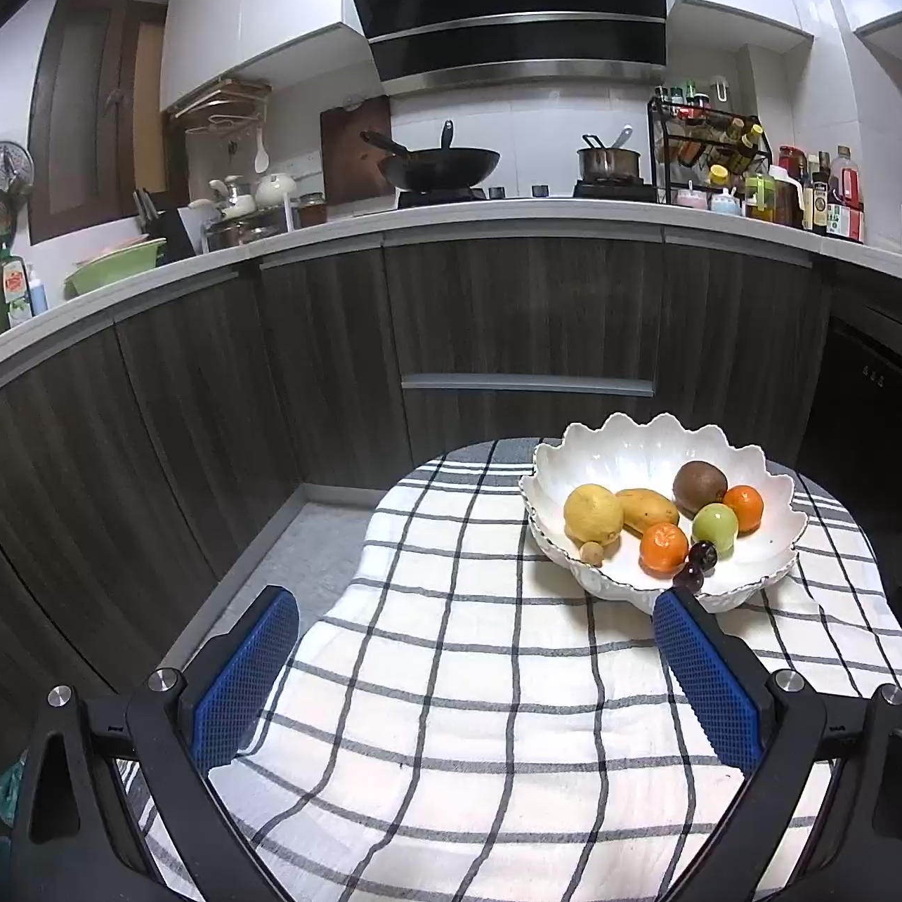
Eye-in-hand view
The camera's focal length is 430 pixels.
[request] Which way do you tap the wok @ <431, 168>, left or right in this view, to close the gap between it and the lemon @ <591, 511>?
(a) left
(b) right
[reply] (b) right
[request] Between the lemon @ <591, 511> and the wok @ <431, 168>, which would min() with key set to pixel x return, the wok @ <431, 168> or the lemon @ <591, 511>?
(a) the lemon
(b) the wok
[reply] (b) the wok
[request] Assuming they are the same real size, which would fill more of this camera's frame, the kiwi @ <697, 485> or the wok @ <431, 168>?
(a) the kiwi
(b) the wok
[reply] (a) the kiwi
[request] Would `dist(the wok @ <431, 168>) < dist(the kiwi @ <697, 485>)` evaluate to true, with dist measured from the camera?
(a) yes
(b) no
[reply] (b) no
